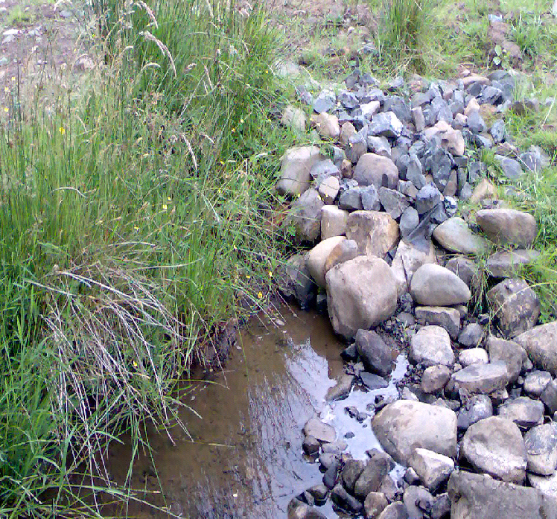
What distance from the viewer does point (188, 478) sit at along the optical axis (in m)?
2.68

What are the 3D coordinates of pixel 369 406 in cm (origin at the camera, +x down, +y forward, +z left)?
(71, 308, -44)

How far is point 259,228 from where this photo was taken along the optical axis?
11.5 feet

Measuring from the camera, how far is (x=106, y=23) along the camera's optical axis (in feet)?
11.6

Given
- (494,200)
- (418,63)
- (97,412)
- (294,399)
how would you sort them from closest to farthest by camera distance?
1. (97,412)
2. (294,399)
3. (494,200)
4. (418,63)

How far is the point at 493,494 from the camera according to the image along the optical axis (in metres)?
2.32

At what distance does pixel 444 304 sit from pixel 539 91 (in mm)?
2095

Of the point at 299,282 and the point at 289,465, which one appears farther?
the point at 299,282

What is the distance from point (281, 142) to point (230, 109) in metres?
0.41

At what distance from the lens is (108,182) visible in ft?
8.76

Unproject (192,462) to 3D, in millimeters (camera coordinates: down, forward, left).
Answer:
(875, 2760, 371)

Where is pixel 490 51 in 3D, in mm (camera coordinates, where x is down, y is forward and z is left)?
(-1689, 5195, -1722)

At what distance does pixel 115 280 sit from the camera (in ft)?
8.69

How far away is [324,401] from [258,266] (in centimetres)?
87

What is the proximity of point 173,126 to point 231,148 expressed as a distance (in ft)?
2.40

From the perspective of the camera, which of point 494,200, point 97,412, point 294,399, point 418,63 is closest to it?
point 97,412

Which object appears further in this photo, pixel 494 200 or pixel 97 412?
pixel 494 200

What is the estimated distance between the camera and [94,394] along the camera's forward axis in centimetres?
268

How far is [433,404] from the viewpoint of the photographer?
3008mm

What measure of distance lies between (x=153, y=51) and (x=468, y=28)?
293 cm

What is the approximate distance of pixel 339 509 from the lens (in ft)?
8.48

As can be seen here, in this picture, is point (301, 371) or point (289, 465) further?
point (301, 371)

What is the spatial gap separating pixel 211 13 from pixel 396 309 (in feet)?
6.10
